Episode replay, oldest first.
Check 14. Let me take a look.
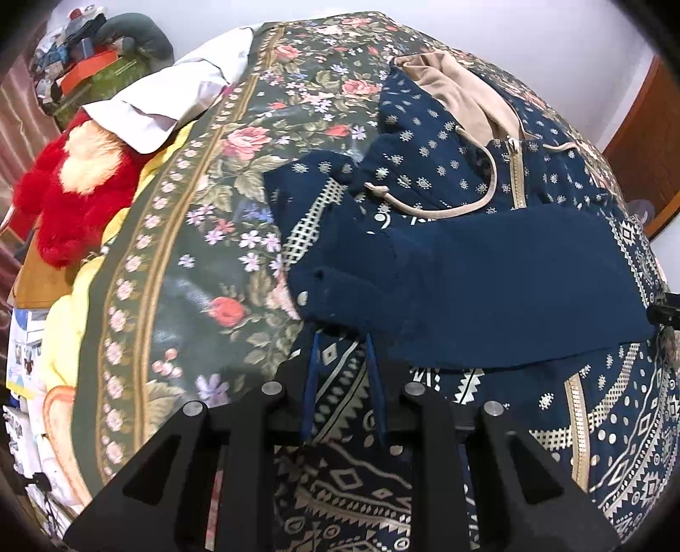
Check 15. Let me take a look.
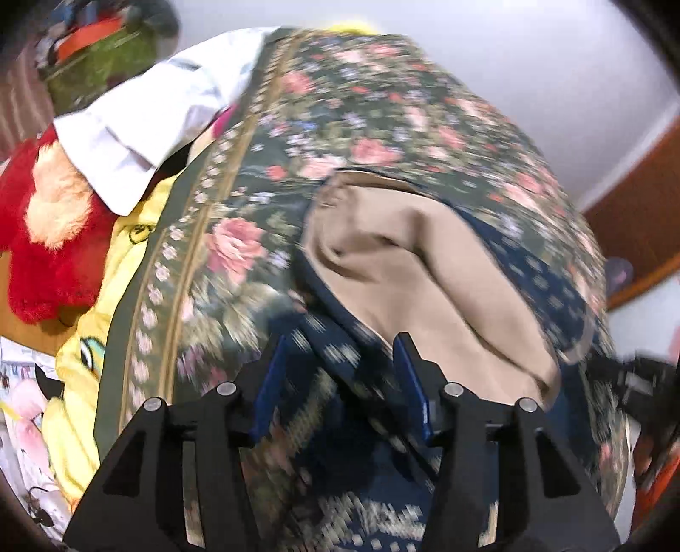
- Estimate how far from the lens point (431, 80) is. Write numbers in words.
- Three hundred seventy-nine millimetres.
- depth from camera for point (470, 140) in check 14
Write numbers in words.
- Two hundred three millimetres.
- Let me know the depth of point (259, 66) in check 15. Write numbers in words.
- Three hundred ten millimetres.
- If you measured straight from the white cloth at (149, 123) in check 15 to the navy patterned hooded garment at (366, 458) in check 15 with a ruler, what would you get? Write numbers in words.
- Four hundred millimetres.
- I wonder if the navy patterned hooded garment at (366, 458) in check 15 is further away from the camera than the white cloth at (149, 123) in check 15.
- No.
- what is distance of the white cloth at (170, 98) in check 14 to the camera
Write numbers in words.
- Two hundred fifty-eight millimetres.
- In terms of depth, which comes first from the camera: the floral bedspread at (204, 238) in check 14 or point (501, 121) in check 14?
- The floral bedspread at (204, 238) in check 14.
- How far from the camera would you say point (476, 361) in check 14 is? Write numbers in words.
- One hundred twenty-six millimetres.
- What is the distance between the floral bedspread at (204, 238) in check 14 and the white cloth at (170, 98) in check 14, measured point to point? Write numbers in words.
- Three hundred seven millimetres.
